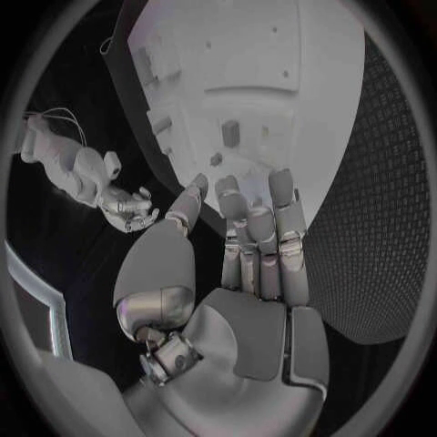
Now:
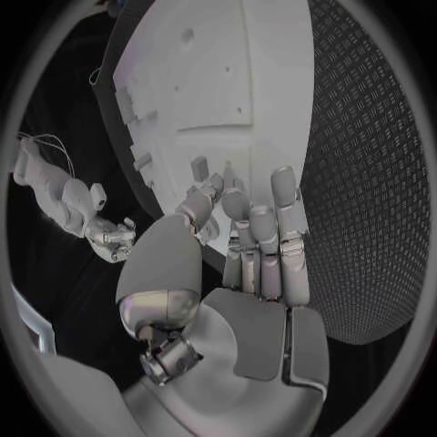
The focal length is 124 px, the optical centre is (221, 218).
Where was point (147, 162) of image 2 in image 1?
[165, 127]
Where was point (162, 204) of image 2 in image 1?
[179, 174]
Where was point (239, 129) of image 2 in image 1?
[282, 95]
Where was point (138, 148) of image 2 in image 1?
[156, 112]
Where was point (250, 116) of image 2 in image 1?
[298, 82]
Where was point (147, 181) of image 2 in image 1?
[164, 148]
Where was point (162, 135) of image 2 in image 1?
[186, 96]
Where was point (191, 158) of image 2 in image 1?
[220, 122]
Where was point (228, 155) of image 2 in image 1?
[267, 121]
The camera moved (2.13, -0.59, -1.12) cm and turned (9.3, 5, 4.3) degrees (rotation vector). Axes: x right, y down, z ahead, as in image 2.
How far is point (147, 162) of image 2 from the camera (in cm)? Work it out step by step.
Same point in image 1: (165, 127)
Lens distortion: too large to triangulate
Depth by eye ≈ 20.8 cm
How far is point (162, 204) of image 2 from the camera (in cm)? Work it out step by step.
Same point in image 1: (179, 174)
Lens distortion: too large to triangulate
Depth by eye ≈ 35.0 cm
